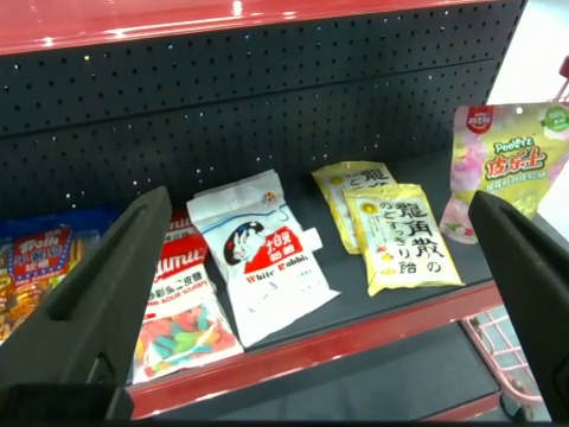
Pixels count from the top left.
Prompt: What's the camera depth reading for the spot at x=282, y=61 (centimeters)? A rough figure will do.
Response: 55 centimetres

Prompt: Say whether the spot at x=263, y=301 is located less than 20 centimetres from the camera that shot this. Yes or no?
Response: No

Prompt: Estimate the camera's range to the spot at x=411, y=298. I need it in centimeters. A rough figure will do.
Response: 52 centimetres

